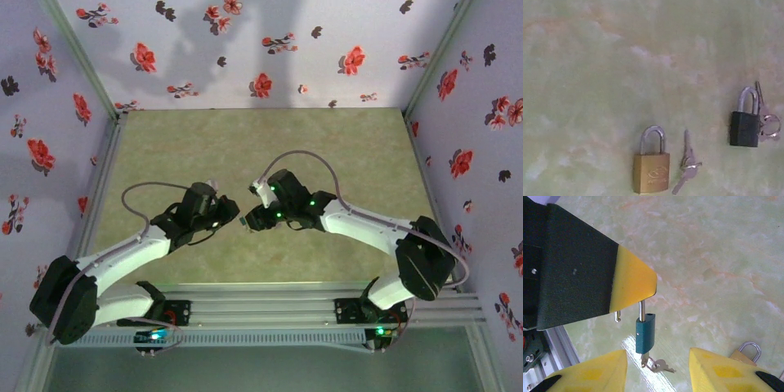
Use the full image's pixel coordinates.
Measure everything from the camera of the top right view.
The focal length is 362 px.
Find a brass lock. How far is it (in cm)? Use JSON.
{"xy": [652, 171], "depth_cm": 22.8}
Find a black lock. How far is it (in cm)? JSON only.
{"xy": [743, 130], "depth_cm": 29.6}
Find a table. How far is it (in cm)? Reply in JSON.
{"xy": [529, 10], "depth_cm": 18.2}
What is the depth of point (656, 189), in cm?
23.1
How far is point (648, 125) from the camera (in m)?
0.238
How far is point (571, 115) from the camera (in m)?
0.198
